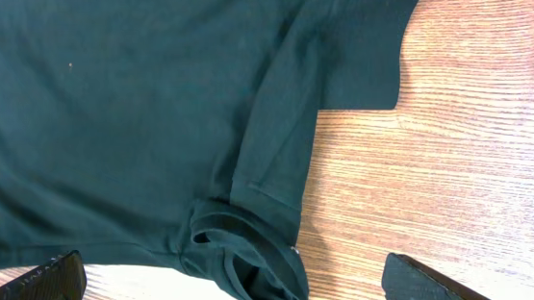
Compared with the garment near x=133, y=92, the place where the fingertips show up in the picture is lower.
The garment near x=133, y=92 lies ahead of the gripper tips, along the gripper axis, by 9 inches.
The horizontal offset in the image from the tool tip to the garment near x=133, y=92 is 4 inches left.
